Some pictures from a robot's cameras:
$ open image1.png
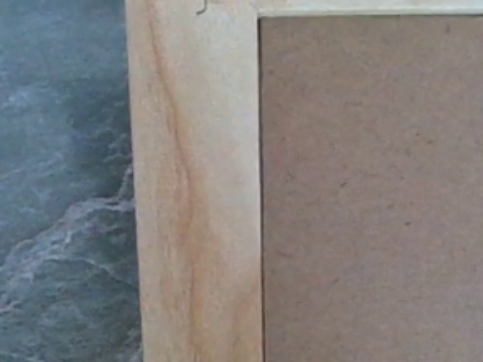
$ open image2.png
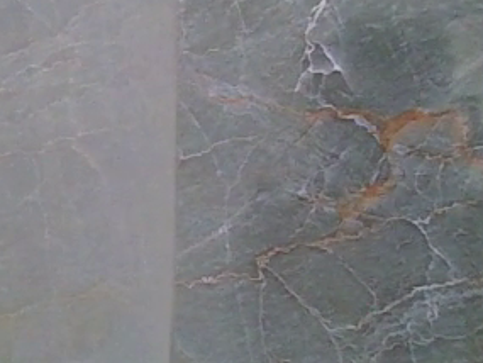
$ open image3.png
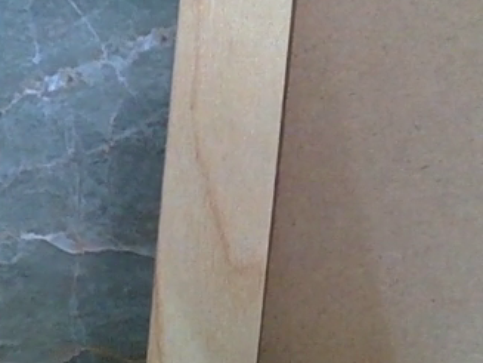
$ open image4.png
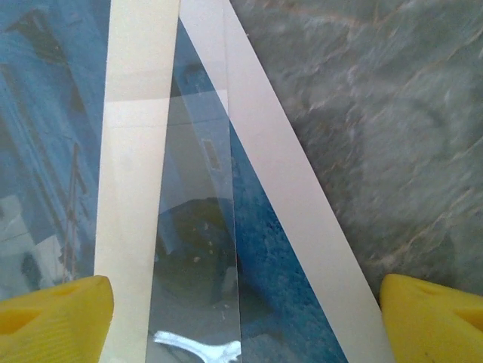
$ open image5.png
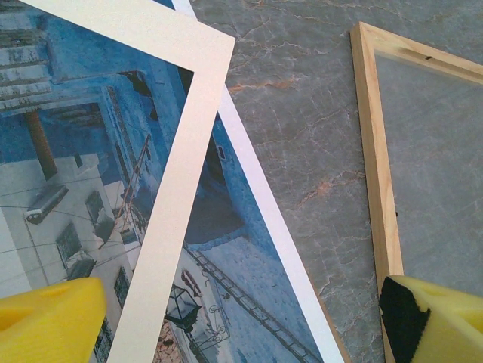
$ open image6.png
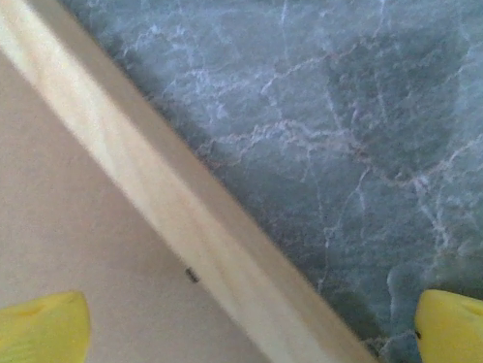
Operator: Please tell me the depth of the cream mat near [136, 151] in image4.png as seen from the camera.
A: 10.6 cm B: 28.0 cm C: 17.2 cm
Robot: A: 10.6 cm
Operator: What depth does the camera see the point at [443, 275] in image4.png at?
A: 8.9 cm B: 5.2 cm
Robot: A: 8.9 cm
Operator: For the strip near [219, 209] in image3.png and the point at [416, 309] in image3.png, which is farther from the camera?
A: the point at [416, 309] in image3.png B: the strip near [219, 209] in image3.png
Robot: A: the point at [416, 309] in image3.png
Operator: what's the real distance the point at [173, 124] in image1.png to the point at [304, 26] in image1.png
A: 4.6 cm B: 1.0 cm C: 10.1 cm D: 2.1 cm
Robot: D: 2.1 cm
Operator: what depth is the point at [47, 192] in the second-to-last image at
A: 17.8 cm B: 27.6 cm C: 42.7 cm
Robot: A: 17.8 cm
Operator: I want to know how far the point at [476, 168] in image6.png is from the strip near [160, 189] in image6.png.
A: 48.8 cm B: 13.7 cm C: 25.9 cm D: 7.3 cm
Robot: D: 7.3 cm
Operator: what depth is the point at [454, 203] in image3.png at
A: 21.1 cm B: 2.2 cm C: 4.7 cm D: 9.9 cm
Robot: D: 9.9 cm
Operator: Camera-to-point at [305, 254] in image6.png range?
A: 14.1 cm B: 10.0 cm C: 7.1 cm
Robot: B: 10.0 cm
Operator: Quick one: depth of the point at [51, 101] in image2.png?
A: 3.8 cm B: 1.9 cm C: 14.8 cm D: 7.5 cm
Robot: C: 14.8 cm
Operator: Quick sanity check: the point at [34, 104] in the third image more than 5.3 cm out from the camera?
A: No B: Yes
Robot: B: Yes
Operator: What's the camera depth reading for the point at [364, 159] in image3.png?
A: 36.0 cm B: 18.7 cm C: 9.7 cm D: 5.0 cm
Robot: C: 9.7 cm
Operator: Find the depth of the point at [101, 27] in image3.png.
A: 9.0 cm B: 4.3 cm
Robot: A: 9.0 cm
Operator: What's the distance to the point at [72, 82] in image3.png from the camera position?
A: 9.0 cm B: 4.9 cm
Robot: A: 9.0 cm
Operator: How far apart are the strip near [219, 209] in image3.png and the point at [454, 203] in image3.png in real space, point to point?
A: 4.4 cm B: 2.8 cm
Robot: A: 4.4 cm
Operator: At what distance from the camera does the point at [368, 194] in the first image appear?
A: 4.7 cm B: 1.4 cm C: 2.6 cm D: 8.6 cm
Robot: D: 8.6 cm
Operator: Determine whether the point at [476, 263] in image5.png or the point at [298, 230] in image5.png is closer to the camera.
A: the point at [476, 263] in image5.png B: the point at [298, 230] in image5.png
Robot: B: the point at [298, 230] in image5.png
